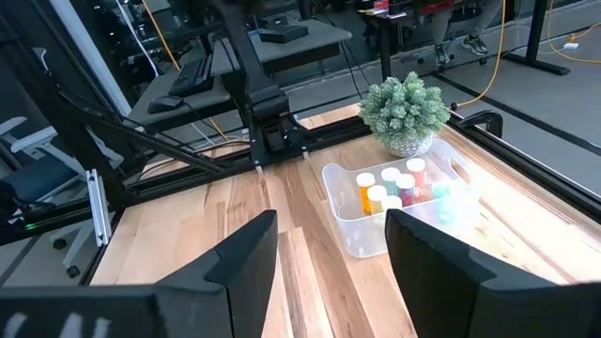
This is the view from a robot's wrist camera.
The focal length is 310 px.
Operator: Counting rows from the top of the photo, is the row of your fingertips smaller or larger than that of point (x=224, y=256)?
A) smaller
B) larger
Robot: A)
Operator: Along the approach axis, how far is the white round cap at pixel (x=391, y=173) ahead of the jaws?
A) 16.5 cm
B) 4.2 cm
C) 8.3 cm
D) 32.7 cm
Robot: D)
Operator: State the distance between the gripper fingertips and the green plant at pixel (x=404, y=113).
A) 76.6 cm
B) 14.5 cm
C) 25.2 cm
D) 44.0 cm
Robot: D)
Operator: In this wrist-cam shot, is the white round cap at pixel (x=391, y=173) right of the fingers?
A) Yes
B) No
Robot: A)
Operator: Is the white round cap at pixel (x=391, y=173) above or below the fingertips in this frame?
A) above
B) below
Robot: A)
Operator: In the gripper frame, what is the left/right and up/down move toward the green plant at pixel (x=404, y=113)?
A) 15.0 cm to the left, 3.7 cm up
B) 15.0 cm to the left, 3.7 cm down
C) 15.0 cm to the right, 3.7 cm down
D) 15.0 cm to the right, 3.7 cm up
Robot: C)
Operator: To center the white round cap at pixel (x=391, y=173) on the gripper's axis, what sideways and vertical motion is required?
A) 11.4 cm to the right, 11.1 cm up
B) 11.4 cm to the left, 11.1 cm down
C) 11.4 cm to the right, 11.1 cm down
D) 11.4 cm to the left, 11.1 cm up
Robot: C)
